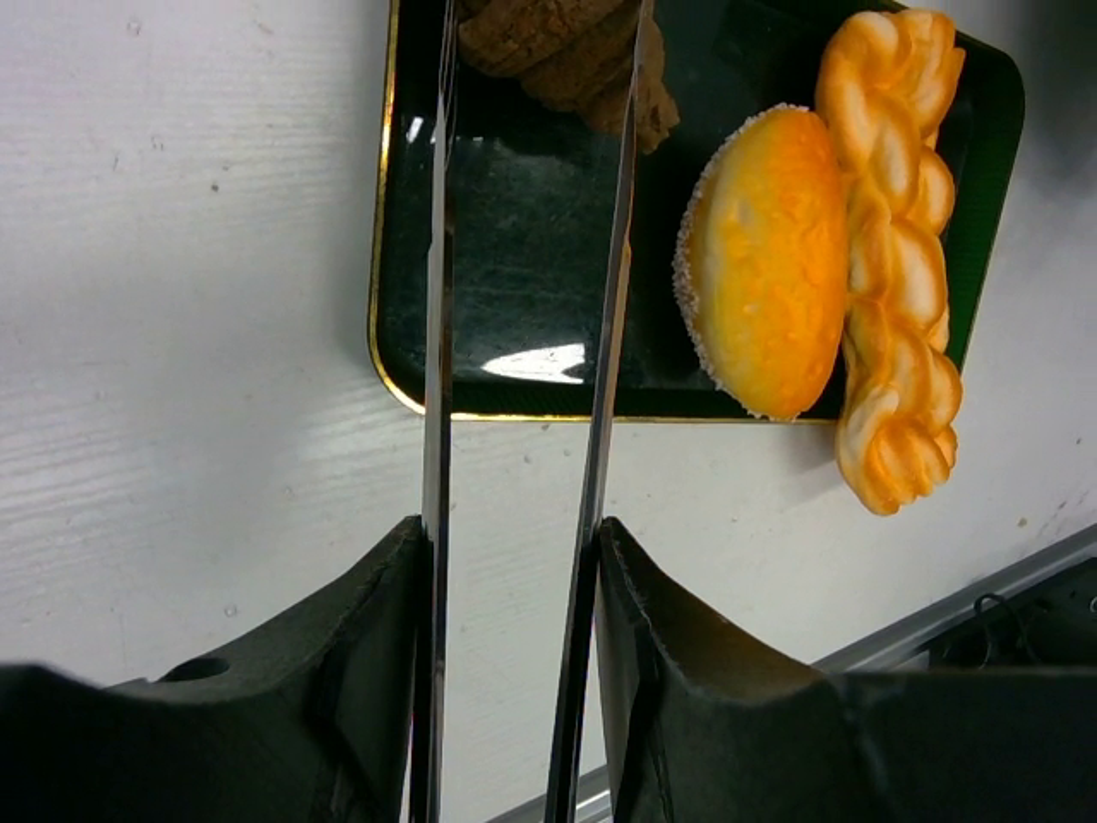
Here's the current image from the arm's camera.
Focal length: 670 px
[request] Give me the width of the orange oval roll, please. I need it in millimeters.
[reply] 66
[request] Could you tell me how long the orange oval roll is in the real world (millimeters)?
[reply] 113
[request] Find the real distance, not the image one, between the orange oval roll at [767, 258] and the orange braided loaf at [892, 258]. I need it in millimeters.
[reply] 89
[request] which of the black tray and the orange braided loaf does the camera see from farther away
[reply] orange braided loaf
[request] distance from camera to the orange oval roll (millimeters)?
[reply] 242
